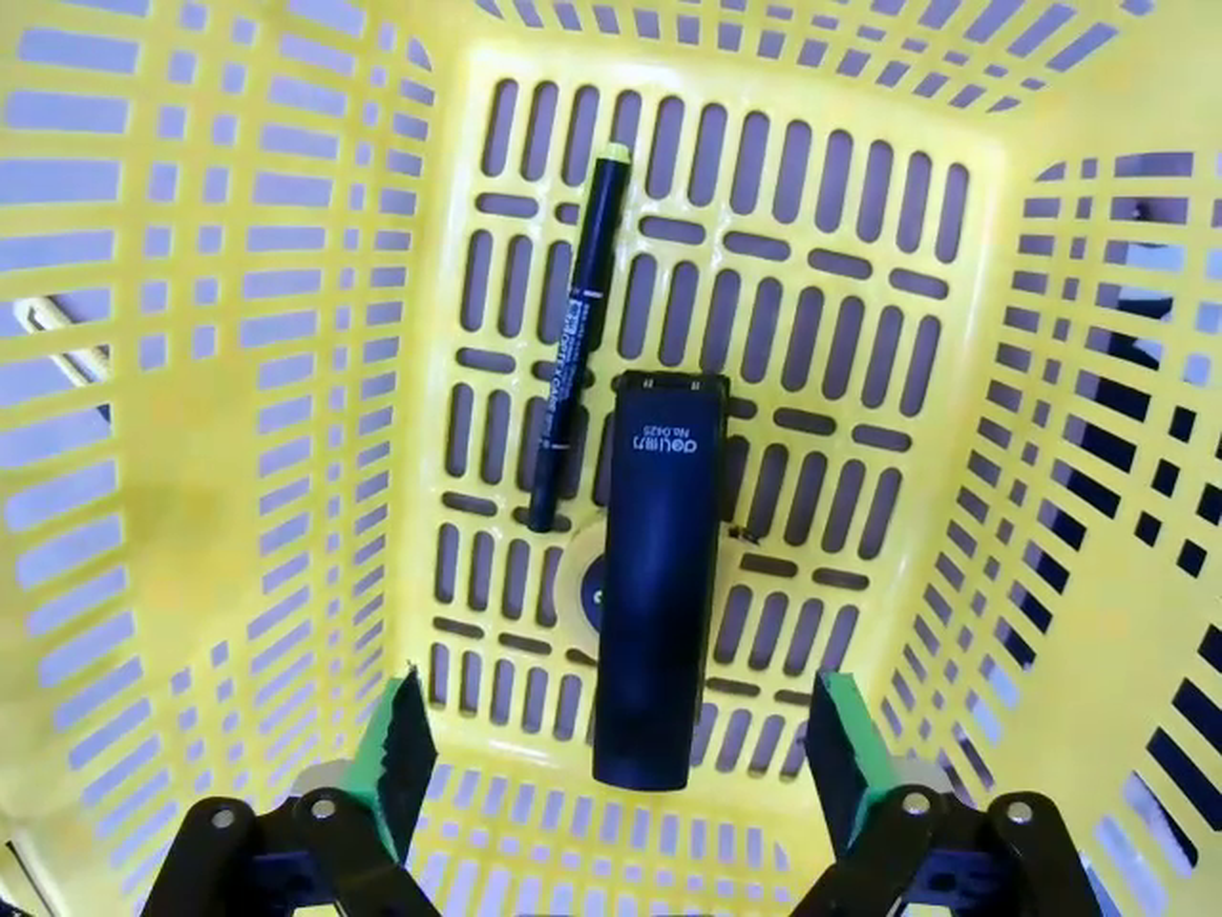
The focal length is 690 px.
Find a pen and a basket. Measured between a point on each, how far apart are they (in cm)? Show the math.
Pen: at (604, 201), depth: about 20.2 cm
Basket: at (927, 218), depth: about 19.9 cm
Offset across the image: about 10.5 cm
Depth offset = 20.2 - 19.9 = 0.3 cm
Straight-line distance = sqrt(offset across the image^2 + depth offset^2) = sqrt(10.5^2 + 0.3^2) = 10.5 cm
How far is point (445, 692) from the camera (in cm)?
28.1
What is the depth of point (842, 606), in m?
0.24
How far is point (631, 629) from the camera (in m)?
0.18
